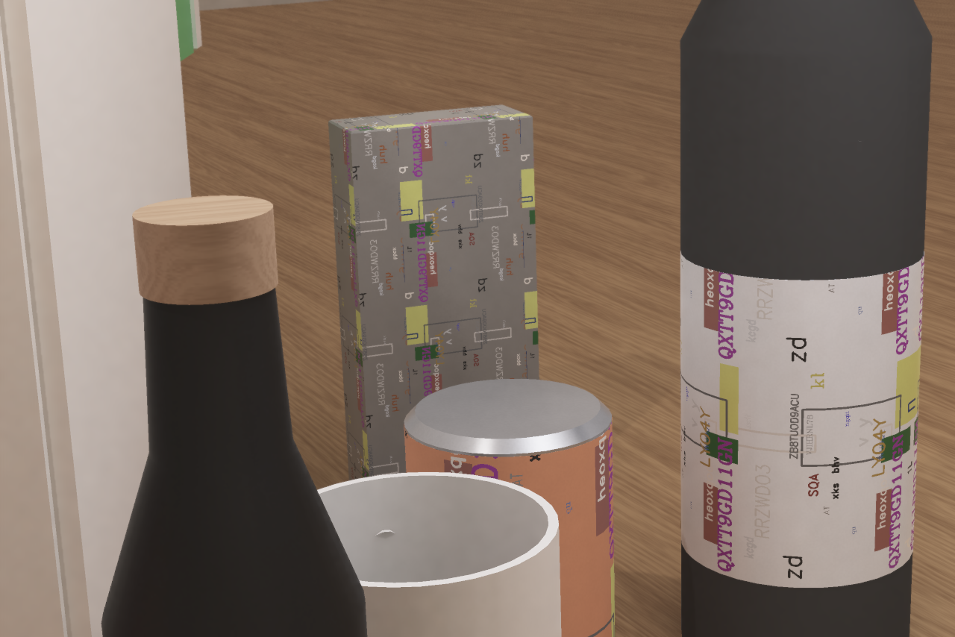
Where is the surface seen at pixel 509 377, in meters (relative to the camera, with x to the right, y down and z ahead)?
(0.015, 0.028, 0.799)

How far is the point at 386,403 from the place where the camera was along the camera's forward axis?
78.1 centimetres

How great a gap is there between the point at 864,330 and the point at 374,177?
24.6cm

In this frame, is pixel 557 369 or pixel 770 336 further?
pixel 557 369

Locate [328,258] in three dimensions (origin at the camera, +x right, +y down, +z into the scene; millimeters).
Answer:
(-113, -45, 1302)

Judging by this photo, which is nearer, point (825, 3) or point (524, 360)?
point (825, 3)

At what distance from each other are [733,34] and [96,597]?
0.920ft

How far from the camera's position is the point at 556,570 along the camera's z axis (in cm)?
49.6

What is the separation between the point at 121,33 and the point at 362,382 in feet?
0.761

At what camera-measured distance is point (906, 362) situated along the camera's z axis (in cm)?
61.4

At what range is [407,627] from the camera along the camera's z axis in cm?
46.7

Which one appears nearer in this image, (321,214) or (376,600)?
(376,600)

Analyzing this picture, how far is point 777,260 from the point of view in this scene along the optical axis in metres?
0.591

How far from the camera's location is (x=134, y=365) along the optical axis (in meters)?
0.604

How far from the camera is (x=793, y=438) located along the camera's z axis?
60.7cm

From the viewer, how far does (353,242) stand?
2.500 feet

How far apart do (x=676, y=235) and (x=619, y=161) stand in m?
0.315

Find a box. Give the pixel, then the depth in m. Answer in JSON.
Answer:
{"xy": [430, 264], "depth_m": 0.771}
